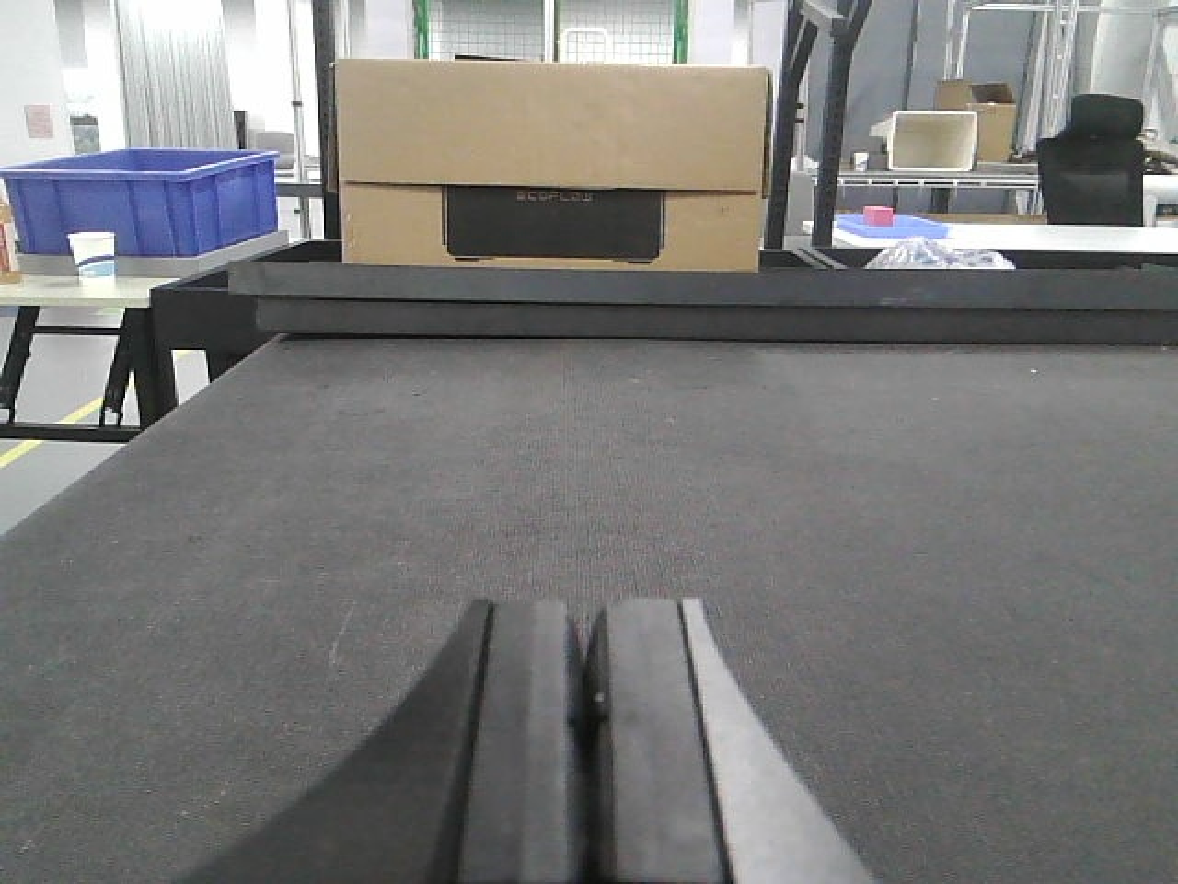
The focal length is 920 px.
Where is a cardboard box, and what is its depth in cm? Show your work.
Pixel: (554, 166)
Opposite edges: (339, 160), (768, 168)
Apparent size = √((768 - 339)² + (168 - 160)²) = 429 px
Physical size ≈ 45.1 cm
Distance = focal length × physical size / apparent size = 920 × 45.1 / 429 = 96.7 cm
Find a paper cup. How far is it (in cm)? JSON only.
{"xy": [92, 251], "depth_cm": 142.8}
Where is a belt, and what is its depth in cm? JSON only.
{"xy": [589, 463], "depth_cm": 64.2}
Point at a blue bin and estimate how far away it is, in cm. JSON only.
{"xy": [138, 201], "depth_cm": 149.1}
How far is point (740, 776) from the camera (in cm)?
8.3
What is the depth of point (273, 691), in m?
0.387
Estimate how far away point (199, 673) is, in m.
0.401
